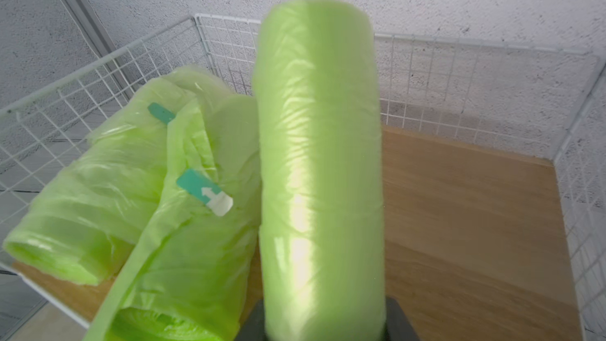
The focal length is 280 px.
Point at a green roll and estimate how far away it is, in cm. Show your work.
Location: (316, 72)
Edge pixels: (263, 190), (382, 185)
Apparent span = √((382 − 263)² + (190 − 185)²) = 119 px
Physical span ≈ 3.3 cm
Depth = focal length × physical span / apparent span = 280 × 3.3 / 119 = 7.8 cm
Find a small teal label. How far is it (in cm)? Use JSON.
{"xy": [160, 112], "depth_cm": 17.1}
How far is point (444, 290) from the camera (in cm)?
13.6
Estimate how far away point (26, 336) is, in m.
0.518
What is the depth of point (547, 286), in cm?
13.2
